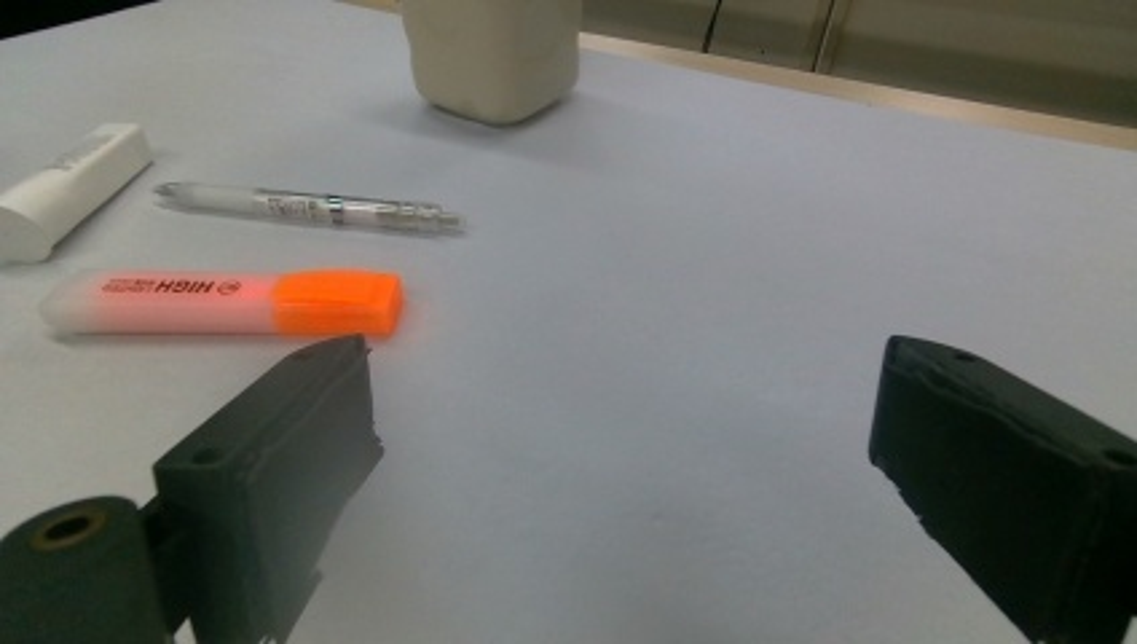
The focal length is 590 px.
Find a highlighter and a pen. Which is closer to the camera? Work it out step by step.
Highlighter: pixel (336, 301), depth ≈ 20.1 cm
Pen: pixel (419, 218), depth ≈ 25.1 cm
Comparison: 20.1 < 25.1
Closer: highlighter
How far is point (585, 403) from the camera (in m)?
0.19
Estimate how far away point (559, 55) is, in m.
0.33
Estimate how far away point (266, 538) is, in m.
0.06
